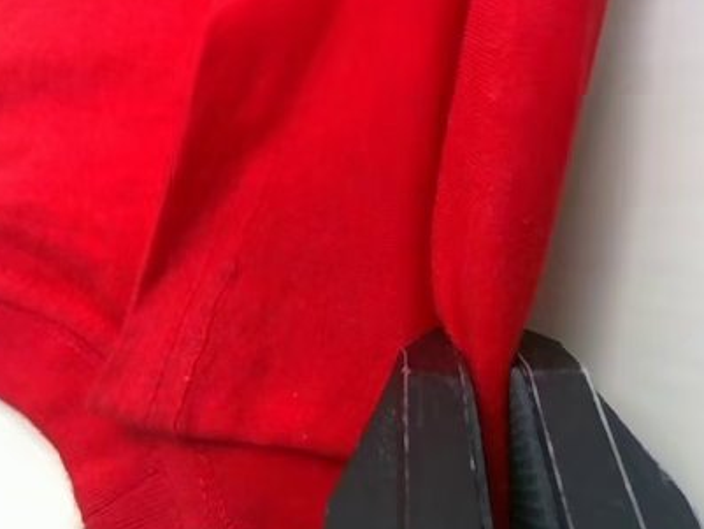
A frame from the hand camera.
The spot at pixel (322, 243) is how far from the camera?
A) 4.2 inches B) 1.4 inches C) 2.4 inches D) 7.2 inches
A) 4.2 inches
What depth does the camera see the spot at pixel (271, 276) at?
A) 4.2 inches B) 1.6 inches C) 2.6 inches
A) 4.2 inches
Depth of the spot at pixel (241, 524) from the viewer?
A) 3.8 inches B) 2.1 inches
A) 3.8 inches
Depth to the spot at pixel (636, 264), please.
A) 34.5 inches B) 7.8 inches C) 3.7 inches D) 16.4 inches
C) 3.7 inches
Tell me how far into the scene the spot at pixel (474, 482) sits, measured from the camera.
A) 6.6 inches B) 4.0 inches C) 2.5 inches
C) 2.5 inches
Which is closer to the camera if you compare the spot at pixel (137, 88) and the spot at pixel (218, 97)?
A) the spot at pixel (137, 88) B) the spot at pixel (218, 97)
B) the spot at pixel (218, 97)
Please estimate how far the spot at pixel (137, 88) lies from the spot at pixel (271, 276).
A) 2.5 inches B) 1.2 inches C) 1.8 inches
A) 2.5 inches
